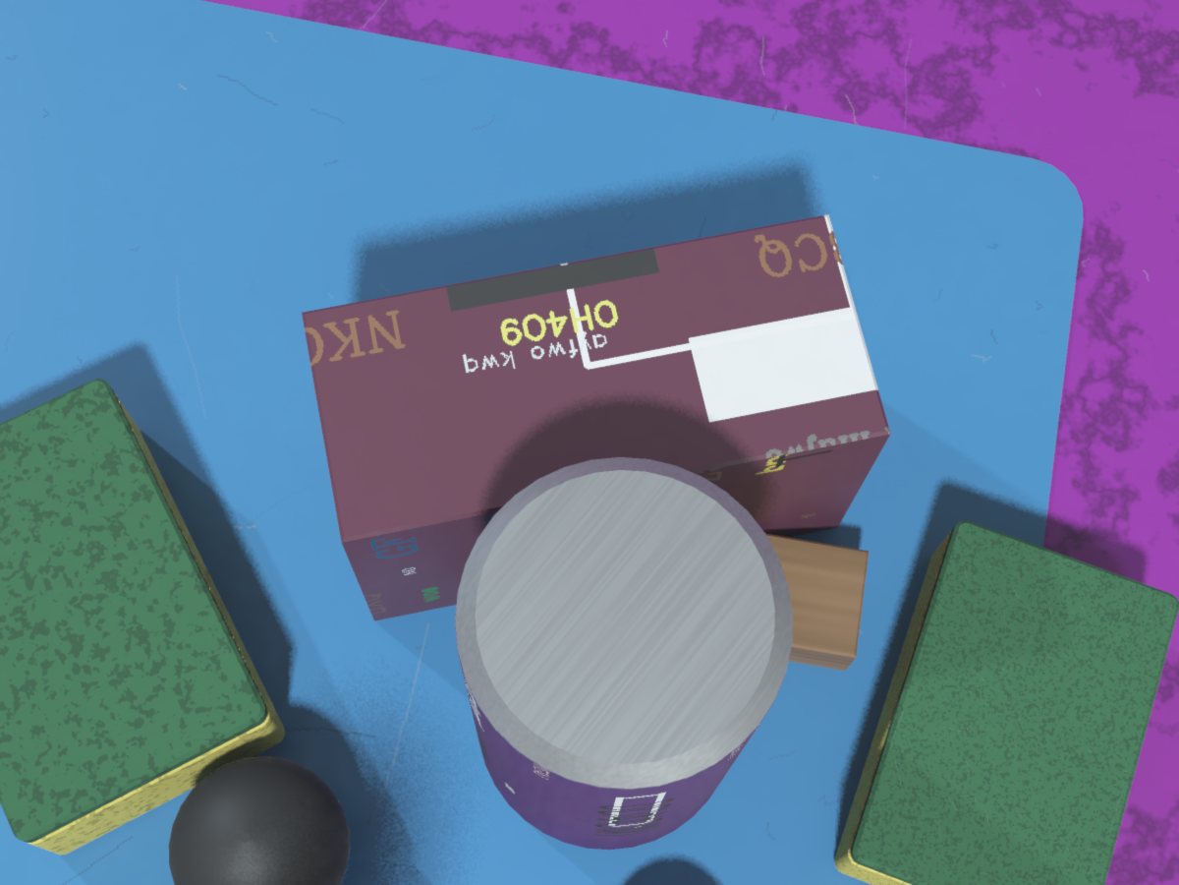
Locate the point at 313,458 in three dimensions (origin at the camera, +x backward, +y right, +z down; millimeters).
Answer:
(-474, -75, 4)

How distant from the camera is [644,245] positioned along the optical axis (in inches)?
19.54

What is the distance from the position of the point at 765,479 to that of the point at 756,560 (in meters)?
0.072

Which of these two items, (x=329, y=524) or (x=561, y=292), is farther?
(x=329, y=524)

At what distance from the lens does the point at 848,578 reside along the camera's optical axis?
44.7cm

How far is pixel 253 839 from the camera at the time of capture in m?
0.399

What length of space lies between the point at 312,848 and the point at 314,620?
0.073 metres

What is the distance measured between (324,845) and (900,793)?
0.449ft

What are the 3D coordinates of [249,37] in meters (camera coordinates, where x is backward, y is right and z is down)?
(-0.515, -0.101, -0.119)

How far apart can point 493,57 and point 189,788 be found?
226mm

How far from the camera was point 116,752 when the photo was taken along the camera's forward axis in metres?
0.412

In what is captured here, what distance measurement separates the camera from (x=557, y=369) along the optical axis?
1.309 ft

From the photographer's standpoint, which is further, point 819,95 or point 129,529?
point 819,95

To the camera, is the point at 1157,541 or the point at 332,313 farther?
the point at 1157,541

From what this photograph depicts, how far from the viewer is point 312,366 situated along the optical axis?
0.398m

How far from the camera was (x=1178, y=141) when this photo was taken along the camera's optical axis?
1.681 ft

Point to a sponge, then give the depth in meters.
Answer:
(1009, 721), 0.423 meters

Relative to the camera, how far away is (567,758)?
1.078ft
